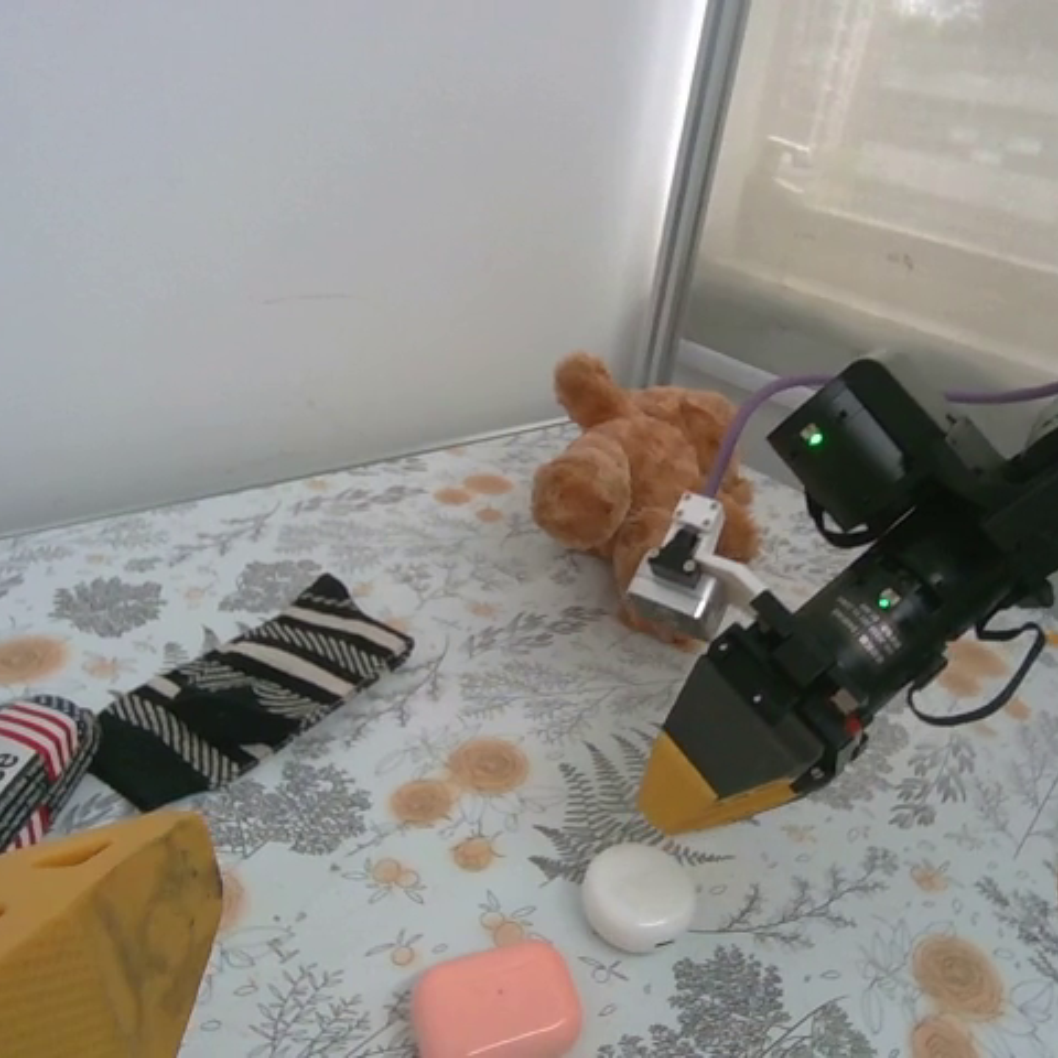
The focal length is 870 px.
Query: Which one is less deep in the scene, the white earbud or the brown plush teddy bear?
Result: The white earbud is in front.
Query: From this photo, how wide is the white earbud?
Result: Just about 46 millimeters.
